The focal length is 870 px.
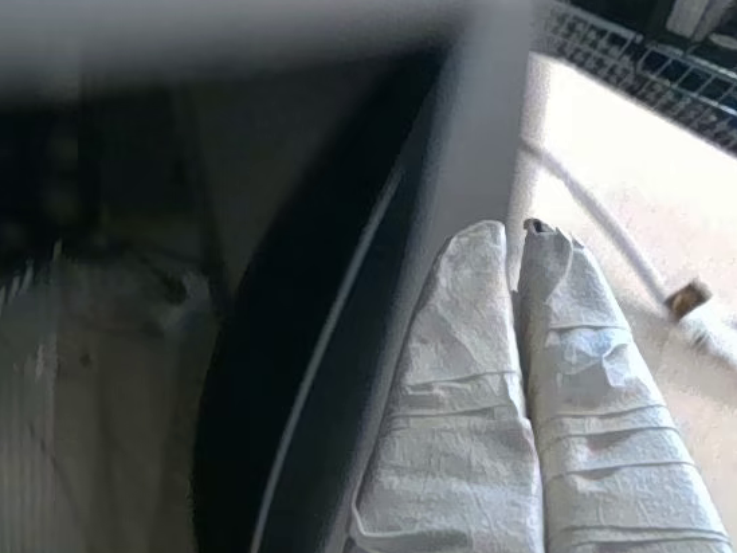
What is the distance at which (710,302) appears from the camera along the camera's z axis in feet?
1.989

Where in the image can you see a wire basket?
[704, 70]

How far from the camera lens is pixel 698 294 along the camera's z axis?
1.812 ft

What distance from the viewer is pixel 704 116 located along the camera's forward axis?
50.06 inches

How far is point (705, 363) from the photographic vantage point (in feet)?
1.819
